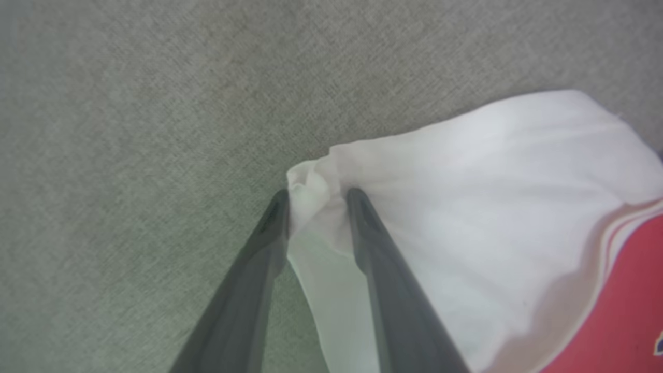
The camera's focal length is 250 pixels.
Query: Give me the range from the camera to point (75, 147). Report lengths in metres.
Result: 0.080
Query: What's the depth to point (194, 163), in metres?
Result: 0.082
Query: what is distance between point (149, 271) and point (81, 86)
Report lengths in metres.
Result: 0.066
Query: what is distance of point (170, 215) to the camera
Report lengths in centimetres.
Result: 8.5
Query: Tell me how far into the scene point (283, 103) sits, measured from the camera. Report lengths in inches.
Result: 3.2
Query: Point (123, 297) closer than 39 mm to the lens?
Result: no
